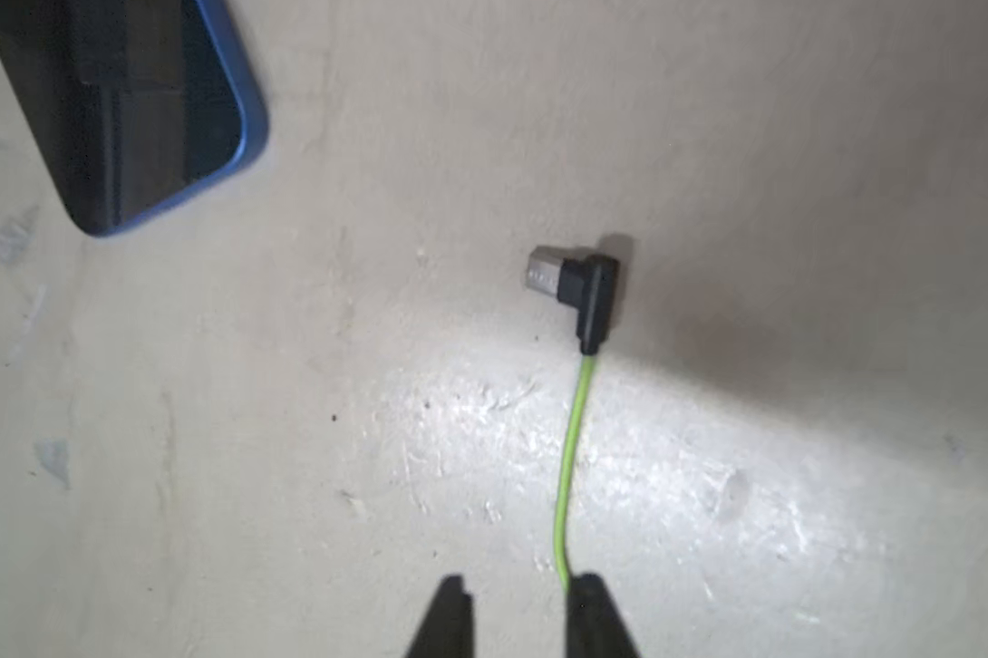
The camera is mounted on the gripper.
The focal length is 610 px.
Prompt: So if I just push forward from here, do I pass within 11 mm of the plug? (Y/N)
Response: N.

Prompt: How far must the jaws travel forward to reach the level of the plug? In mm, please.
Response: 56

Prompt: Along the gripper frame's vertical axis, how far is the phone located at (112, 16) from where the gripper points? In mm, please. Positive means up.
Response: 72

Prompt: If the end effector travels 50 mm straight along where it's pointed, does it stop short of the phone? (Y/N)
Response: Y.

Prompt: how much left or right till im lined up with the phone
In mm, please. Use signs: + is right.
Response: -108

